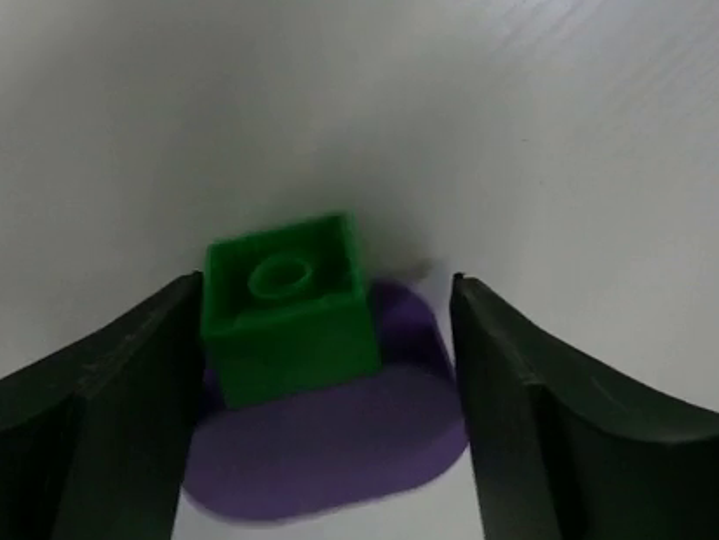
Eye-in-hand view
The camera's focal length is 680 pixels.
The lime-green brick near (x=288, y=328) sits 2.8 centimetres from the gripper's fingertips.
